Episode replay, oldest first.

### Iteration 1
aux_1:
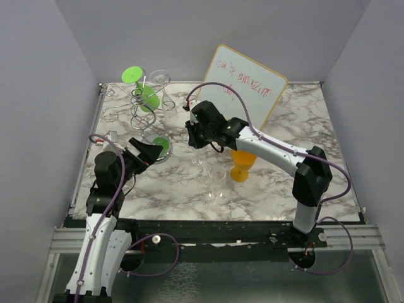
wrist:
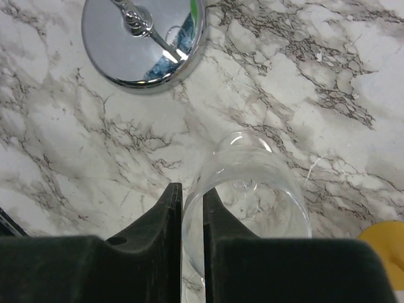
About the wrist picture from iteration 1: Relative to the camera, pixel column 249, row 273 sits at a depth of 3.0cm.

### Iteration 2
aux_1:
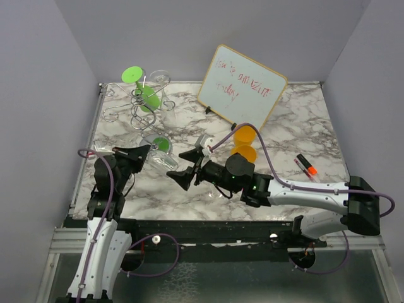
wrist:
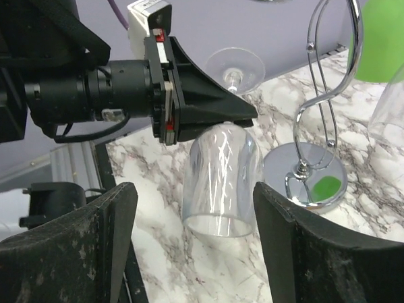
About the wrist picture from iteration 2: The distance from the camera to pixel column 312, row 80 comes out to 65.2cm.
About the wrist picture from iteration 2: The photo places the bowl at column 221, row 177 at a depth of 21.9cm.
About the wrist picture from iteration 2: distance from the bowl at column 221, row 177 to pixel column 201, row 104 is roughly 7.7cm
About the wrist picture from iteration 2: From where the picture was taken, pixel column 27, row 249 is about 6.0cm away.
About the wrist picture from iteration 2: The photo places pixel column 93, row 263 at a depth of 9.2cm.
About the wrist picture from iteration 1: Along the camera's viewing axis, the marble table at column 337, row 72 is 27.0cm out.
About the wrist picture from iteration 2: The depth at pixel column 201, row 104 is 25.4cm.
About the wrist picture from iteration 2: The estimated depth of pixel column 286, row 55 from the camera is 72.1cm.
